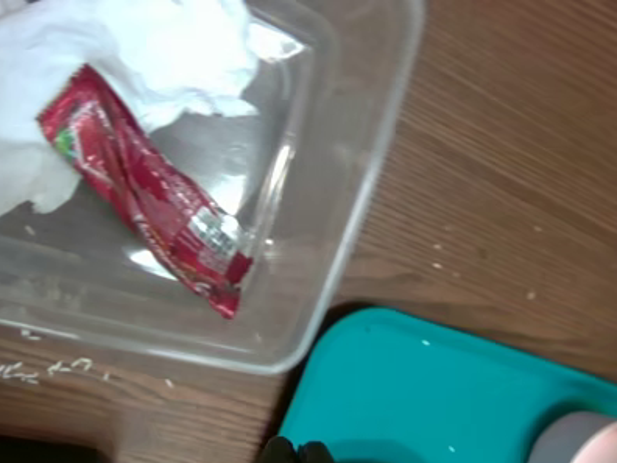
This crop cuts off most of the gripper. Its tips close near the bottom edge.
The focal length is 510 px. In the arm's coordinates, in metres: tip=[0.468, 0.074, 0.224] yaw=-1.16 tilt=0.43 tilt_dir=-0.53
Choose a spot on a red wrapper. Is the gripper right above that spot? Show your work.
Red wrapper: at (193, 236)
Where the gripper would land: (172, 274)
Gap right in the image ≈ 0.014 m
Gap up in the image ≈ 0.019 m
Image right, in the arm's axes = (cos(yaw), sin(yaw)) = (cos(-1.16), sin(-1.16)) = (0.399, -0.917)
Image up, in the arm's axes = (-sin(yaw), cos(yaw)) = (0.917, 0.399)
Move = gap right * image right + gap up * image up = 0.014 * (0.399, -0.917) + 0.019 * (0.917, 0.399) = (0.023, -0.005) m
Target = tip + move = (0.468, 0.074) + (0.023, -0.005) = (0.491, 0.069) m
Distance to move = sqrt(0.023^2 + (-0.005)^2) = 0.024 m
Lined up (within 0.02 m)? 0.024 >= 0.02, so no
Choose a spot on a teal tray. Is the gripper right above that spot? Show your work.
Teal tray: at (429, 404)
Where the gripper would land: (172, 274)
Gap right in the image ≈ 0.196 m
Gap up in the image ≈ -0.123 m
Image right, in the arm's axes = (cos(yaw), sin(yaw)) = (cos(-1.16), sin(-1.16)) = (0.399, -0.917)
Image up, in the arm's axes = (-sin(yaw), cos(yaw)) = (0.917, 0.399)
Move = gap right * image right + gap up * image up = 0.196 * (0.399, -0.917) + (-0.123) * (0.917, 0.399) = (-0.035, -0.229) m
Target = tip + move = (0.468, 0.074) + (-0.035, -0.229) = (0.433, -0.155) m
Distance to move = sqrt((-0.035)^2 + (-0.229)^2) = 0.232 m
Lined up (within 0.02 m)? 0.232 >= 0.02, so no
